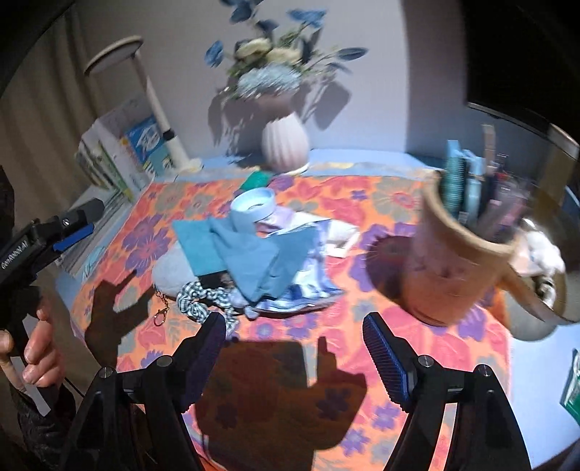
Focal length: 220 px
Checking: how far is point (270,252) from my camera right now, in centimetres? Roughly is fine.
21
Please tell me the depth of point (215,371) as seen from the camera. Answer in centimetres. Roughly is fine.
20
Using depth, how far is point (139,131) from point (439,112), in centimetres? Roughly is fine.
76
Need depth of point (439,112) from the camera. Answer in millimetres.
316
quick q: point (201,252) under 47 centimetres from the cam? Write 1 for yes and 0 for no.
1
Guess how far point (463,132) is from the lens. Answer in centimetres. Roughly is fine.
32
